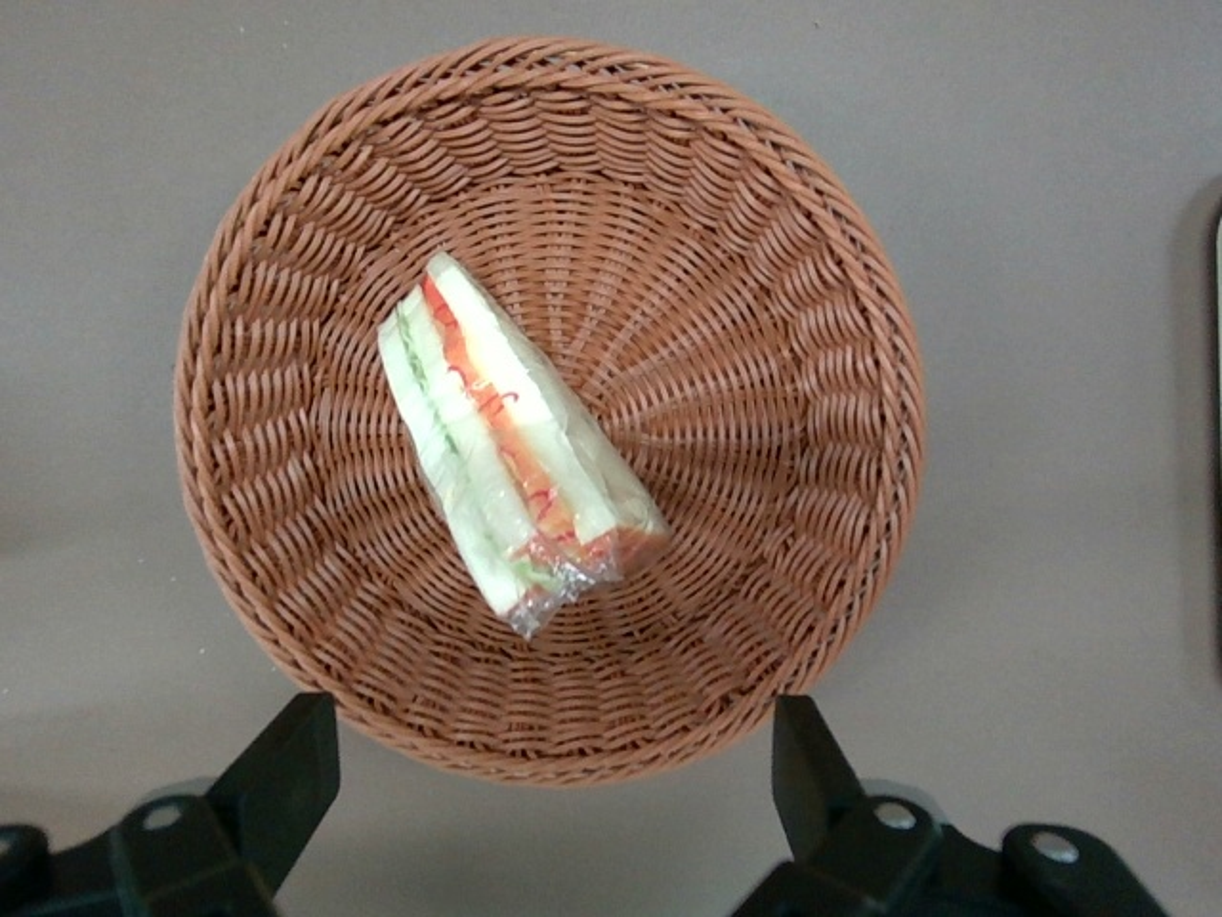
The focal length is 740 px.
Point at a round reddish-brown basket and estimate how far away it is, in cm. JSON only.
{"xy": [701, 281], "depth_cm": 31.4}
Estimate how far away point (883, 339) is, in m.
0.273
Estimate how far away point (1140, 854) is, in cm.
38.0
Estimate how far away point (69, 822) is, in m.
0.384
